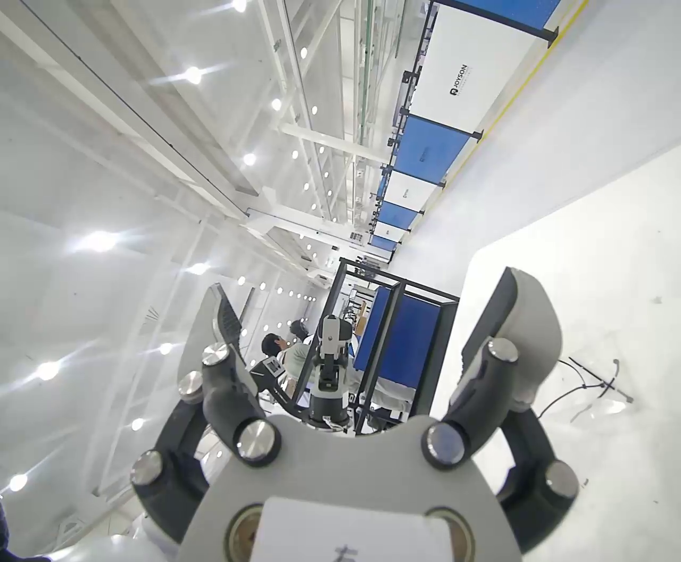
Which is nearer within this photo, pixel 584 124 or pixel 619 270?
pixel 619 270

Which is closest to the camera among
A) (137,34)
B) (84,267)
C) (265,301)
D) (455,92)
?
(137,34)

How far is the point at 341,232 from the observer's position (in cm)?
561.7

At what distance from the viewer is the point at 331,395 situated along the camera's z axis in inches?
13.21

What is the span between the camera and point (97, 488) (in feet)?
10.441

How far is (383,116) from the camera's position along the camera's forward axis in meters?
5.278

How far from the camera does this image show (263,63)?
3.857m

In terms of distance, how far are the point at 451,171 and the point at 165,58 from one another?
4.299m

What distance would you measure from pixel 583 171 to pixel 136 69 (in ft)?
12.969

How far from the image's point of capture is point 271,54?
376.9cm

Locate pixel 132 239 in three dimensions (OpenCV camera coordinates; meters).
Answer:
(-2.736, -0.357, 3.015)

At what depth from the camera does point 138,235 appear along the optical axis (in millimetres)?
3078

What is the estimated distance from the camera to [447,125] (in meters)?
3.601

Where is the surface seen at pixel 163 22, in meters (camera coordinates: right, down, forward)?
(-1.968, -2.581, 2.362)

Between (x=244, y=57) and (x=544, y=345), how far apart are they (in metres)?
4.866

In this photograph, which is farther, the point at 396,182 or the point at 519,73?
the point at 396,182

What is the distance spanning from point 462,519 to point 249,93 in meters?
4.955

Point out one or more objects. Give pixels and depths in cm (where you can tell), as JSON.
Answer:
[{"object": "tabletop", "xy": [627, 239], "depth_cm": 29.3}, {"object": "zip tie", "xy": [602, 385]}]
